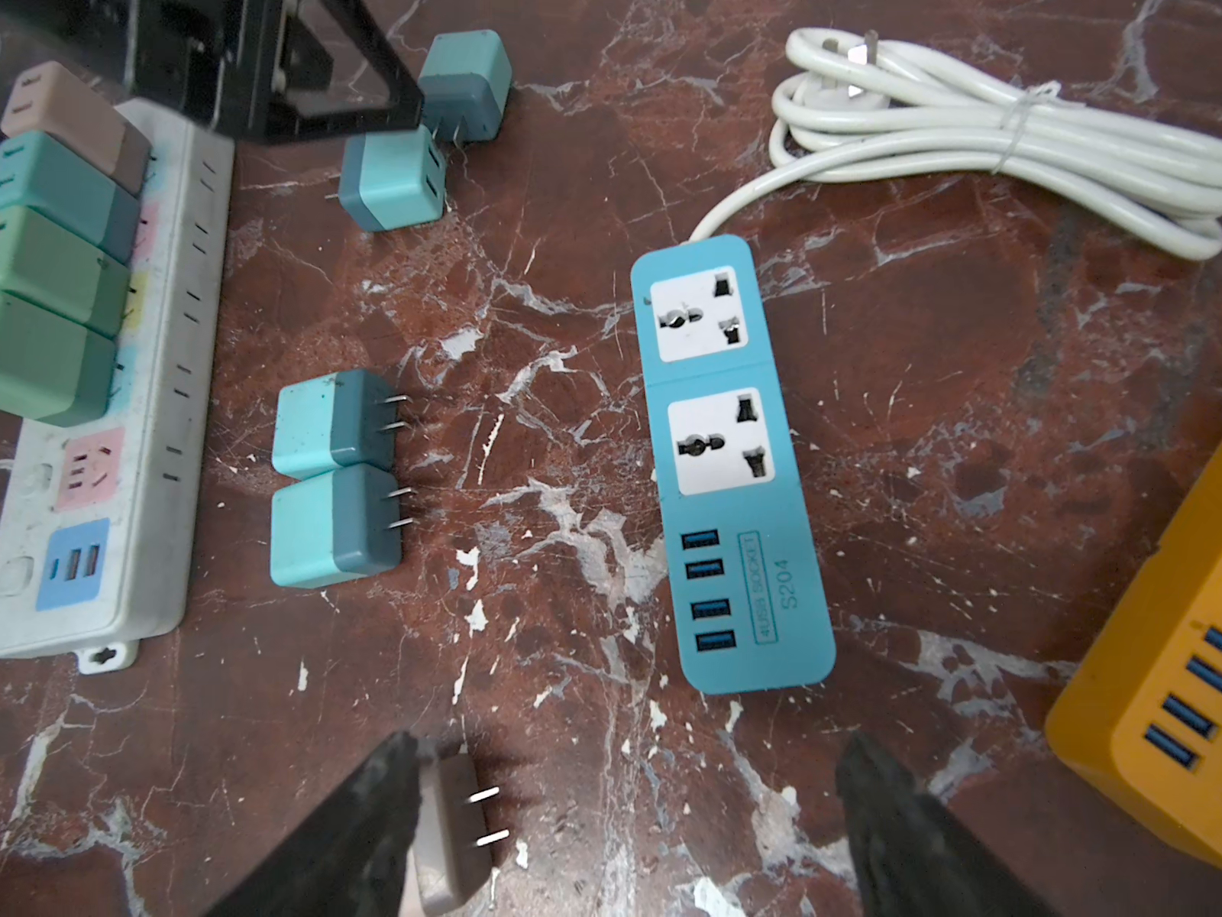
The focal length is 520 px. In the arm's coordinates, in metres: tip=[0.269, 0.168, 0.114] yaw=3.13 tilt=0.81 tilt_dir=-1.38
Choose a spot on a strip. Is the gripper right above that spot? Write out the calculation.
Strip: at (170, 358)
Where the gripper would land: (685, 703)
Offset right in the picture: about -0.252 m
Offset up in the picture: about 0.146 m
Picture right, in the arm's axes = (cos(yaw), sin(yaw)) = (cos(3.13), sin(3.13)) = (-1.000, 0.012)
Picture up, in the arm's axes = (-sin(yaw), cos(yaw)) = (-0.012, -1.000)
Move = offset right * picture right + offset up * picture up = -0.252 * (-1.000, 0.012) + 0.146 * (-0.012, -1.000) = (0.250, -0.149) m
Goal = tip + move = (0.269, 0.168) + (0.250, -0.149) = (0.519, 0.019) m
Length of the move = sqrt(0.250^2 + (-0.149)^2) = 0.291 m
Lined up (within 0.02 m)? 0.291 >= 0.02, so no
